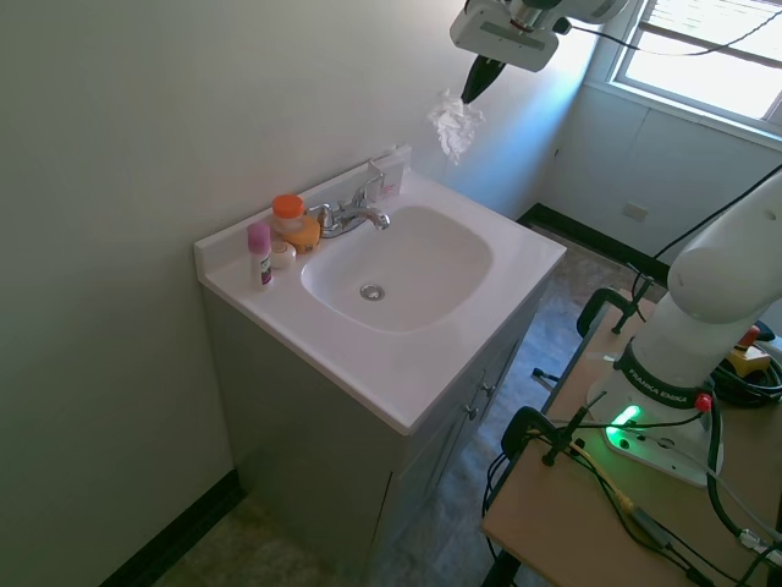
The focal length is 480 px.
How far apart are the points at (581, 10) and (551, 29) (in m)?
0.142
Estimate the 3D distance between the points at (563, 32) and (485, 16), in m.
0.147
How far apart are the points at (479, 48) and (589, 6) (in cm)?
19.0
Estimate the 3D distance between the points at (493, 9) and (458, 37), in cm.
6.3
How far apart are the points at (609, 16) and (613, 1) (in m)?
0.028
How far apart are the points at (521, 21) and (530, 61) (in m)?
0.106
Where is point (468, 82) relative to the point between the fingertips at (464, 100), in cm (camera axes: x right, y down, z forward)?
0.2, -2.1, -3.0
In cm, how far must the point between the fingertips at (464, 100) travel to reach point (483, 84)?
4.6
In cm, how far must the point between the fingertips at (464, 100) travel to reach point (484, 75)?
6.3
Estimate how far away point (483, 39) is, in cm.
78.2
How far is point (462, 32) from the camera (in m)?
0.760
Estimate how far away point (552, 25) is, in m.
0.776
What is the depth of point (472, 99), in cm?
89.1
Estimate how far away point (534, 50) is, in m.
0.829
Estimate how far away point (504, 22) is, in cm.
76.7
